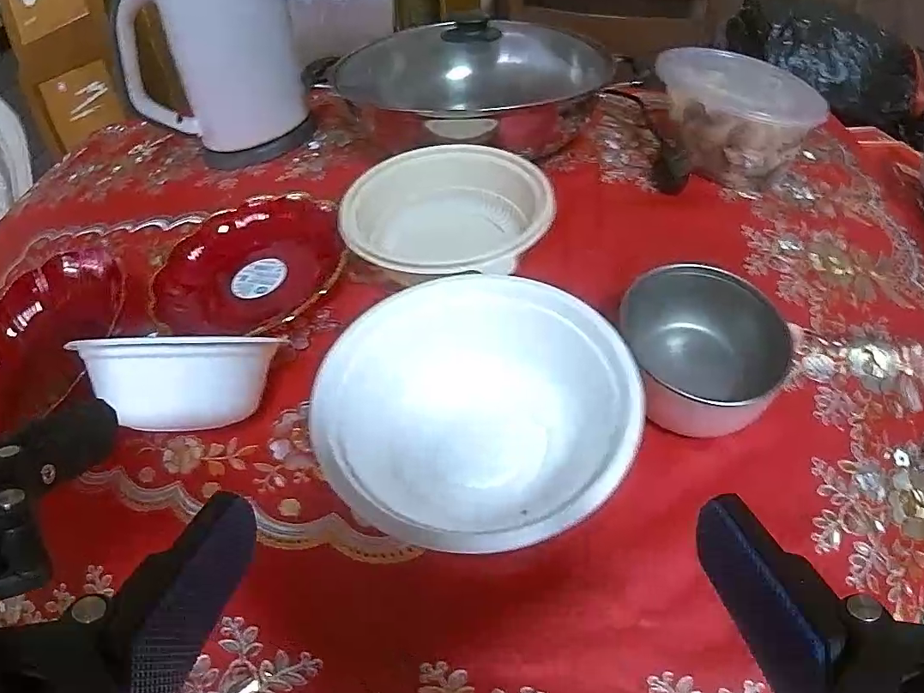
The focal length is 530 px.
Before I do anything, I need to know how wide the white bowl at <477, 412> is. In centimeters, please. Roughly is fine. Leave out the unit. 15
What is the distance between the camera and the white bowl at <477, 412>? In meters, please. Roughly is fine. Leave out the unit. 0.29
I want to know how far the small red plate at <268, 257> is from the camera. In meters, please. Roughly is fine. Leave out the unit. 0.40
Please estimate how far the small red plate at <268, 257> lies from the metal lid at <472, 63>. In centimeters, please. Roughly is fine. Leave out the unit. 31
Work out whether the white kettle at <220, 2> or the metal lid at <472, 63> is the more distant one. metal lid
